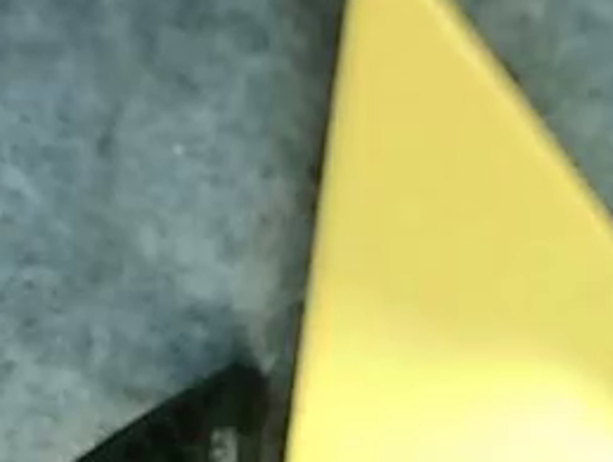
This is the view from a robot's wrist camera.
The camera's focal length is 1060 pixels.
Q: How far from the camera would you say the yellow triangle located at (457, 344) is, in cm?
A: 10.3 centimeters.
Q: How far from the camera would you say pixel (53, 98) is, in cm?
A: 10.2 centimeters.
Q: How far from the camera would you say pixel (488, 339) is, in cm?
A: 10.2 centimeters.
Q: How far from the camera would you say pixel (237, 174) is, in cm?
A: 10.5 centimeters.
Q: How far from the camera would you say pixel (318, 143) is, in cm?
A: 10.2 centimeters.
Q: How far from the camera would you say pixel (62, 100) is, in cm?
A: 10.2 centimeters.
